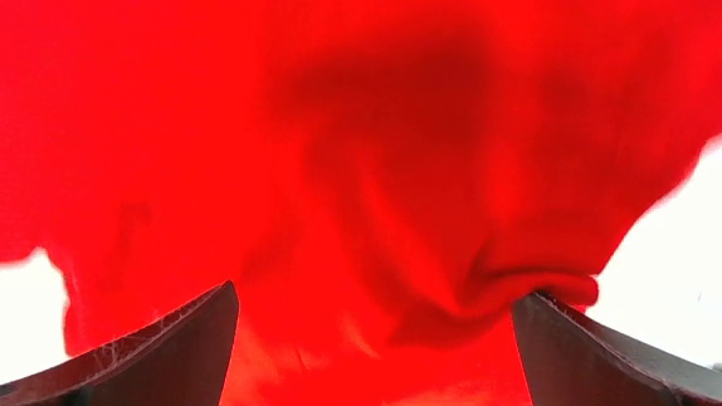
does the cloth at 400,131 fall within 40 millimeters of gripper tips

No.

